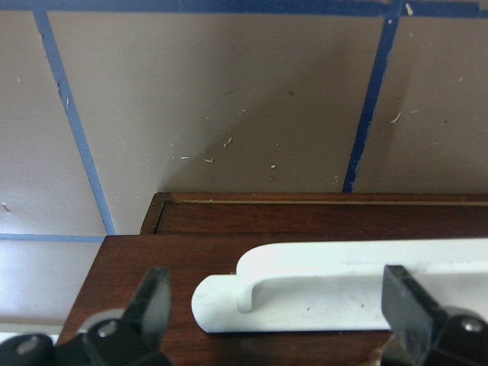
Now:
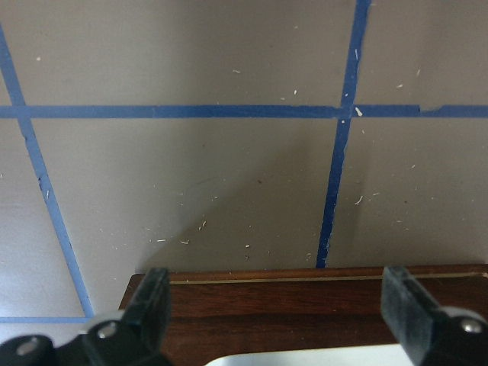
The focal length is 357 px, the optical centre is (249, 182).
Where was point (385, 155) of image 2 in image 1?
[431, 65]
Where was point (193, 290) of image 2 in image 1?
[217, 209]
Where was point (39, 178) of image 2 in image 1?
[58, 84]
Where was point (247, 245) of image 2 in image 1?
[273, 166]
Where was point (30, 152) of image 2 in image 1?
[47, 53]
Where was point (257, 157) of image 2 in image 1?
[290, 64]
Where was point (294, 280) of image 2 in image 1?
[320, 203]
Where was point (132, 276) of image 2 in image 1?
[154, 194]
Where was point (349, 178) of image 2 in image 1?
[388, 92]
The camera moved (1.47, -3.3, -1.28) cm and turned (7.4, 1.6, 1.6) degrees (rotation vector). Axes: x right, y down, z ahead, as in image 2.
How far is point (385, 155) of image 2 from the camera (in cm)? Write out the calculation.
In image 1: (431, 65)
Lens distortion: small
Corrected for the turn = (431, 65) rotated by (-7.4, -1.6, -1.6) degrees = (410, 111)
Disparity in y = 111 - 155 = -44 px
Pixels from centre = 111 - 182 = -71 px
Depth = (focal length * move down - pixels from centre * move ahead) / disparity = (357 * (-3.3) - (-71) * (-1.28)) / (-44) = (-1178.1 - 90.88) / (-44) = -1268.98 / (-44) = 28.8 cm
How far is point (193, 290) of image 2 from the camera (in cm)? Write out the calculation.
In image 1: (217, 209)
Lens distortion: small
Corrected for the turn = (217, 209) rotated by (-7.4, -1.6, -1.6) degrees = (208, 257)
Disparity in y = 257 - 290 = -33 px
Pixels from centre = 257 - 182 = 75 px
Depth = (focal length * move down - pixels from centre * move ahead) / disparity = (357 * (-3.3) - 75 * (-1.28)) / (-33) = (-1178.1 - (-96)) / (-33) = -1082.1 / (-33) = 32.8 cm
